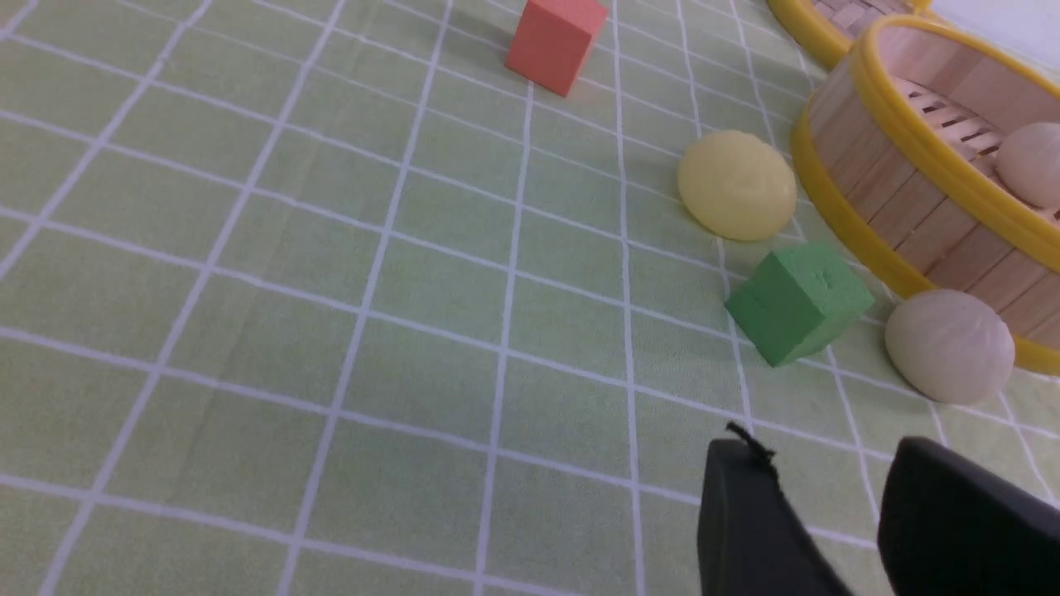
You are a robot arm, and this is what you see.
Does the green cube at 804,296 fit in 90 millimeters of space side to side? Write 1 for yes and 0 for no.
1
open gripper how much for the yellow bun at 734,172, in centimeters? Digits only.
5.6
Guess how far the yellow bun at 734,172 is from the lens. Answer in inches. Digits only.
12.9
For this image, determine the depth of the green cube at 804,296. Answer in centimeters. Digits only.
28.1
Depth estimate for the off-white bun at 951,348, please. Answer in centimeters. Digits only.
30.8
